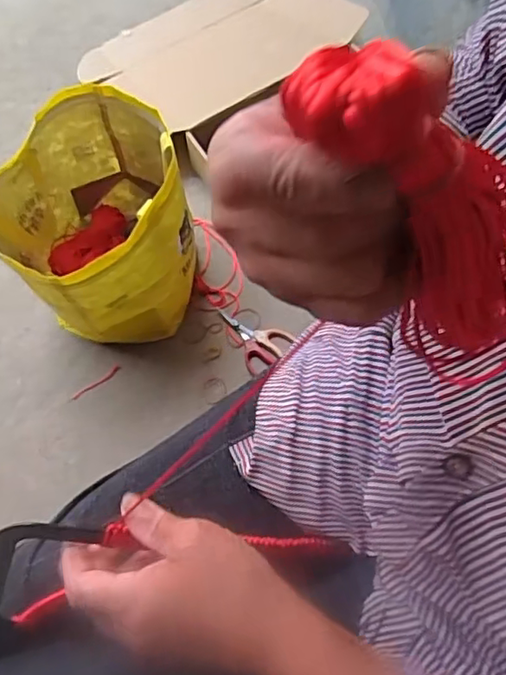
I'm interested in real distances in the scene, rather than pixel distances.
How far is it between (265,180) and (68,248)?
0.780 metres

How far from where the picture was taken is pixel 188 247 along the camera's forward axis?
805 mm

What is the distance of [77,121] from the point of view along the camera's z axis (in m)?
0.770

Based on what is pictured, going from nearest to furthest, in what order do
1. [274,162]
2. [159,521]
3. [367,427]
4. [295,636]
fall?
[274,162]
[295,636]
[159,521]
[367,427]

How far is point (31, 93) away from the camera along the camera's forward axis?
3.373ft

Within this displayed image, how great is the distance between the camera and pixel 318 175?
172mm

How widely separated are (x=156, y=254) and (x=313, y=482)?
0.406m

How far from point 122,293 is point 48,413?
0.754 ft

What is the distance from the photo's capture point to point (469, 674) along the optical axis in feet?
1.130

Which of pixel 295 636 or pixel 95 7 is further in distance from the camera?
pixel 95 7

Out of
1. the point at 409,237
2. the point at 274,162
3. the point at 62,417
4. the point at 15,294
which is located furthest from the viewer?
the point at 15,294

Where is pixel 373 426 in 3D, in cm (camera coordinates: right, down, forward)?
(8.2, 6.1, 41.8)

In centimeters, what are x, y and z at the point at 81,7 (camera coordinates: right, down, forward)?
(-32.0, -61.5, 111.6)

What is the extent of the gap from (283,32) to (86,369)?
697 mm

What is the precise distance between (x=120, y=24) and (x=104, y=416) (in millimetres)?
765

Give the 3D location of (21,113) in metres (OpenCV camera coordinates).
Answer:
(-0.392, -0.378, 1.005)

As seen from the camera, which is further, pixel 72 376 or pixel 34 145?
pixel 72 376

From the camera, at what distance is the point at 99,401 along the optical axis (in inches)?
33.42

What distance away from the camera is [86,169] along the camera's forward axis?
0.849 meters

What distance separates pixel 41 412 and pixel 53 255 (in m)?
0.240

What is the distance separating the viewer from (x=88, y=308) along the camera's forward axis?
0.736m

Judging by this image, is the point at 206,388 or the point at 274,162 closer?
the point at 274,162

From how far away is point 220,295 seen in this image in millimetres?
901
